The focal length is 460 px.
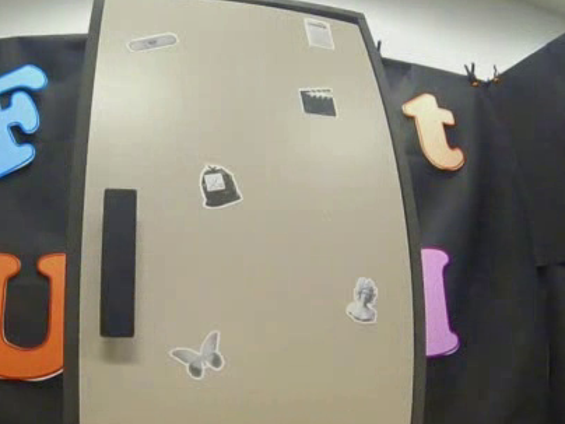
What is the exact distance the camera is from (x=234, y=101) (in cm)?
48.7

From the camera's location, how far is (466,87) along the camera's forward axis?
55.19 inches

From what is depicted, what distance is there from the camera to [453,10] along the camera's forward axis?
6.454 ft

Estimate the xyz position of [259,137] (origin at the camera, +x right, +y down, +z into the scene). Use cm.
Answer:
(-2.2, -9.1, 47.9)

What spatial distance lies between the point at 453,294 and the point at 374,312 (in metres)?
0.707

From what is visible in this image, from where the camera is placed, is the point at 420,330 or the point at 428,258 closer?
the point at 420,330

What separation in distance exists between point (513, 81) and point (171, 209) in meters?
1.310

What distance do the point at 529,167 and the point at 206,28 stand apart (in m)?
1.075

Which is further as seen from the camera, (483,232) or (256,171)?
(483,232)

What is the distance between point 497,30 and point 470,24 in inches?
7.74

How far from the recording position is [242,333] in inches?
15.69

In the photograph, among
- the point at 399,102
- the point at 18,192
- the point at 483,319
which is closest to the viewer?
the point at 18,192

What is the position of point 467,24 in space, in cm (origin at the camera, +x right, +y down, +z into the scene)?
(97.5, -106.6, 193.8)

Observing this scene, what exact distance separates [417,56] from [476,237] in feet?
2.771

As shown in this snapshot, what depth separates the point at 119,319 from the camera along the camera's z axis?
35.5 cm

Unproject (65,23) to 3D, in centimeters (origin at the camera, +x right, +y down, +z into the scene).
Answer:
(-79.5, -89.2, 149.3)

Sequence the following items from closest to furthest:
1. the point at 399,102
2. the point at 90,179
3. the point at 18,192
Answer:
the point at 90,179, the point at 18,192, the point at 399,102

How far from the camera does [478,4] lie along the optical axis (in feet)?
6.800

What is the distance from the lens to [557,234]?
1064mm

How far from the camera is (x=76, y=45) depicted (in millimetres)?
1057

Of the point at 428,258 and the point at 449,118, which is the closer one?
the point at 428,258

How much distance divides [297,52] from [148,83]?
20.0 centimetres

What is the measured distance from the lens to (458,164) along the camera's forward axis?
123.9 cm
